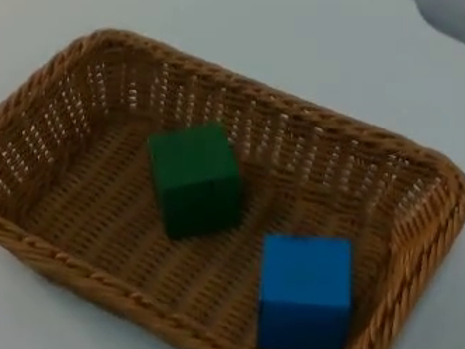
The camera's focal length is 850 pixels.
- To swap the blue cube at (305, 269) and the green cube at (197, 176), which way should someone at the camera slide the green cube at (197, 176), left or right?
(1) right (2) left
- 1
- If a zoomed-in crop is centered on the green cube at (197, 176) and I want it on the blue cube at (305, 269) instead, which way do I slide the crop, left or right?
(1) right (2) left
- 1
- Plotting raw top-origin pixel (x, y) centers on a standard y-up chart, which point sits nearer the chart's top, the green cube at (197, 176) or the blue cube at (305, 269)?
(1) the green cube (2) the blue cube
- 2
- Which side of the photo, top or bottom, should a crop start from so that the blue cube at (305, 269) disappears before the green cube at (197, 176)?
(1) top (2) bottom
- 2
